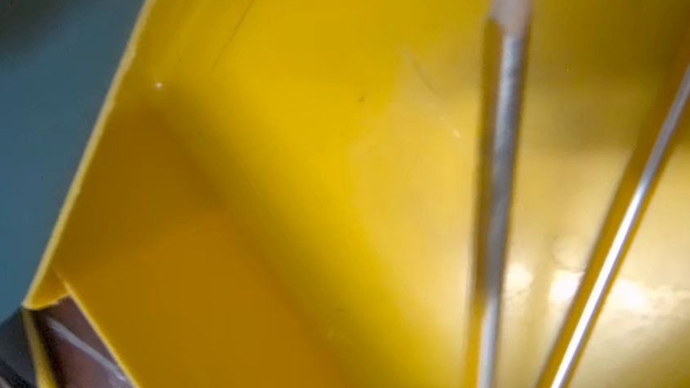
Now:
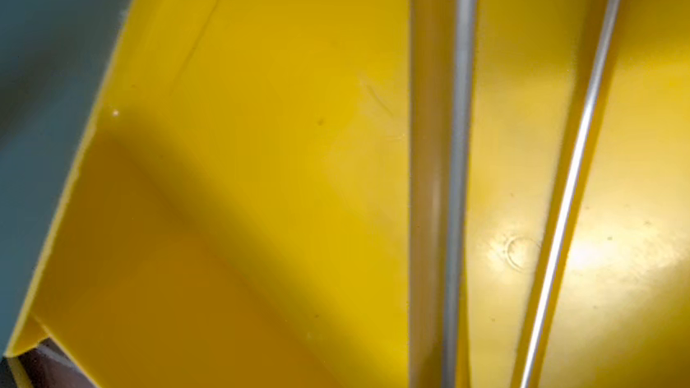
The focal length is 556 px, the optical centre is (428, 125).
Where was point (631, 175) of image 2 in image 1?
out of view
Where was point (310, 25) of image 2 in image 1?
out of view
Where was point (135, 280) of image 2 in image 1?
[161, 251]
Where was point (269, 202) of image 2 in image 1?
[302, 185]
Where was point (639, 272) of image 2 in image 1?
out of view
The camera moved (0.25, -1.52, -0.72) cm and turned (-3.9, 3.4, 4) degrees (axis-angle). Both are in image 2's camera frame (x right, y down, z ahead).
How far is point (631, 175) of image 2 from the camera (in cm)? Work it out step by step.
Match in image 1: out of view, so can't triangulate
Estimated depth ≈ 13.8 cm
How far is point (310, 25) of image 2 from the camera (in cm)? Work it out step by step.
Match in image 1: out of view, so can't triangulate
Estimated depth ≈ 15.8 cm
